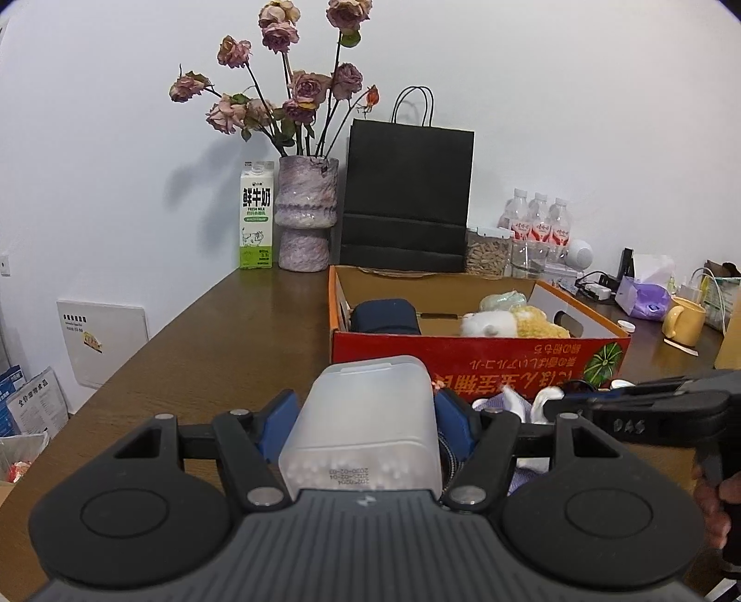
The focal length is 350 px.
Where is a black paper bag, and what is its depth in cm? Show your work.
Location: (407, 186)
Edge pixels: (345, 191), (468, 203)
Span in the image = √((468 − 345)² + (203 − 191)²) = 124 px
Real span ≈ 25.2 cm
Distance from the camera = focal length × real span / span in the image = 350 × 25.2 / 124 = 71.1 cm
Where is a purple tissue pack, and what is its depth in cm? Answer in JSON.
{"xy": [647, 302], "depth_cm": 60.5}
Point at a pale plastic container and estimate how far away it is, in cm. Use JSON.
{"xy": [364, 431], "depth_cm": 11.0}
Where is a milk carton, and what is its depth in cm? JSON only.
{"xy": [255, 214], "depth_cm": 68.9}
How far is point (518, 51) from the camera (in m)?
0.633
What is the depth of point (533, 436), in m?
0.091
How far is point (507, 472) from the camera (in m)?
0.070
